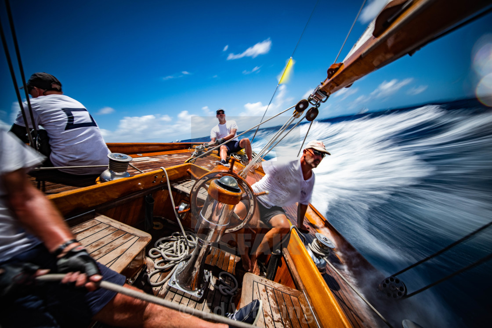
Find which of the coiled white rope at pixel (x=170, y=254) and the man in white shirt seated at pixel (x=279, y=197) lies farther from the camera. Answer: man in white shirt seated
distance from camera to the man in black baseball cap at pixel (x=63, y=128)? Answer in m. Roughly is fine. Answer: 1.2
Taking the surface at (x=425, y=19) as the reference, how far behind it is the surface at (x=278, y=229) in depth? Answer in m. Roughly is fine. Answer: 0.7
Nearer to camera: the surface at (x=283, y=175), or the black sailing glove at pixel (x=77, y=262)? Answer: black sailing glove at pixel (x=77, y=262)
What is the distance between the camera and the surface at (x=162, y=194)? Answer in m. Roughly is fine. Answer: 1.6
